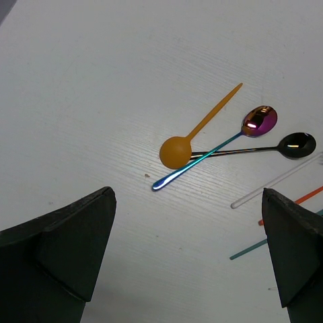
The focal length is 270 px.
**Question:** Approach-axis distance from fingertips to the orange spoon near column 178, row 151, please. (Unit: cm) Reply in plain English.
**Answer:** For the fingertips to be even with the orange spoon near column 178, row 151, the arm must advance 15.5 cm.

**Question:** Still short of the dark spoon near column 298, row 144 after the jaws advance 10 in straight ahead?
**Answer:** No

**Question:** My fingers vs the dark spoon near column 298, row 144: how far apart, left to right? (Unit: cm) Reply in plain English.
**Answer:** For the fingers to line up with the dark spoon near column 298, row 144, the hand should shift 15.4 cm to the right.

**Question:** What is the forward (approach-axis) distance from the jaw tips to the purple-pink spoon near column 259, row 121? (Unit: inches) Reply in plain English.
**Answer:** The fingertips would draw level with the purple-pink spoon near column 259, row 121 after a forward move of 8.0 in.

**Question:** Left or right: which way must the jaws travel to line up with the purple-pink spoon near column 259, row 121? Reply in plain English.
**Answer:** Relative to the gripper, the purple-pink spoon near column 259, row 121 is on the right.

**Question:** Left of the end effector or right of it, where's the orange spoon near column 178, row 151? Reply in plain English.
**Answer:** From the hand's current position, the orange spoon near column 178, row 151 is to the left.

